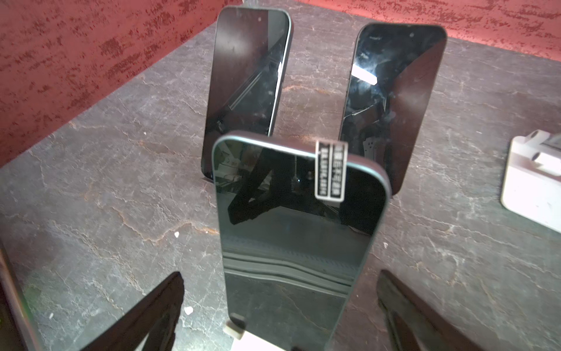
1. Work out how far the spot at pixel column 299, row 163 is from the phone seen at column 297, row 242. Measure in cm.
3.8
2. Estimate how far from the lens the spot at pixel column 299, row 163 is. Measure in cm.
7.1
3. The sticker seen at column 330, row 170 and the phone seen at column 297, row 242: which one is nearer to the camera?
sticker
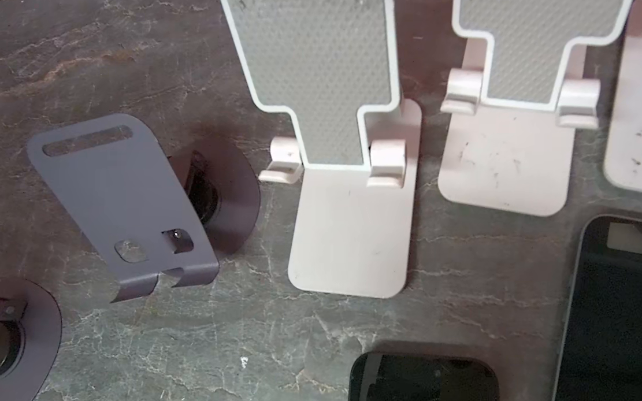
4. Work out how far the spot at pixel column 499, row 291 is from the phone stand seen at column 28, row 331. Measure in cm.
28.9
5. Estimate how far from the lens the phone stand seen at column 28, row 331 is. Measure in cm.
27.1
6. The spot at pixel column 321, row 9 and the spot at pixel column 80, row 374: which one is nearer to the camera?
spot at pixel column 321, row 9
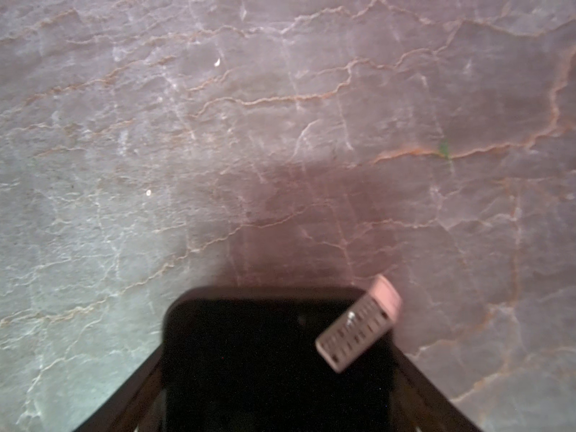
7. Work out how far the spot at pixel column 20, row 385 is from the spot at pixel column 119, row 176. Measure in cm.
8.8
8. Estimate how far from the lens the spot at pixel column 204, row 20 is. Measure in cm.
10.7
